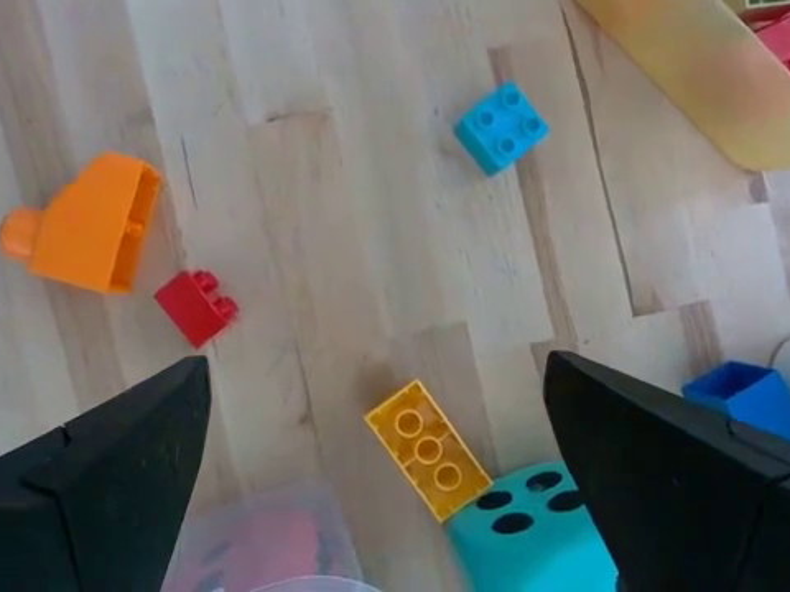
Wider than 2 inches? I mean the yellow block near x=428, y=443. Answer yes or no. no
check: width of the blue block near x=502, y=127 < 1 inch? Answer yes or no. no
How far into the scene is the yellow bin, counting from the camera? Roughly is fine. 10 inches
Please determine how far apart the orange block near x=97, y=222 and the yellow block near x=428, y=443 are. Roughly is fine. 7 inches
